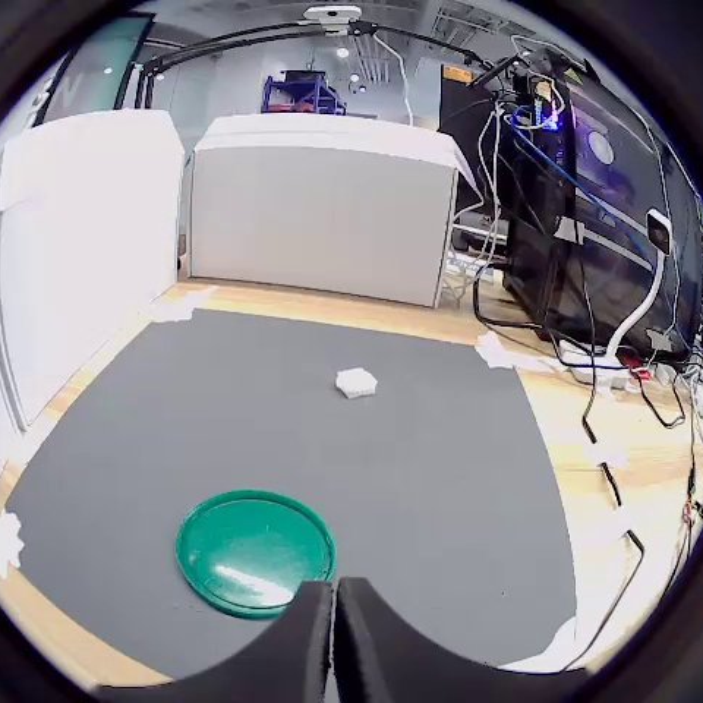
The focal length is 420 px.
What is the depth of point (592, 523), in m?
0.208
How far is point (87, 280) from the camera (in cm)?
32.4
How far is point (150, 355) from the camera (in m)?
0.362
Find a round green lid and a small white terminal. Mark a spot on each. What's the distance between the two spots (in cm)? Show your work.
Round green lid: pixel (255, 554), depth ≈ 19.5 cm
Small white terminal: pixel (356, 384), depth ≈ 33.6 cm
Difference in the image plane ≈ 10.4 cm
Depth difference = 33.6 - 19.5 = 14.1 cm
Straight-line distance = sqrt(difference in the image plane^2 + depth difference^2) = sqrt(10.4^2 + 14.1^2) = 17.5 cm
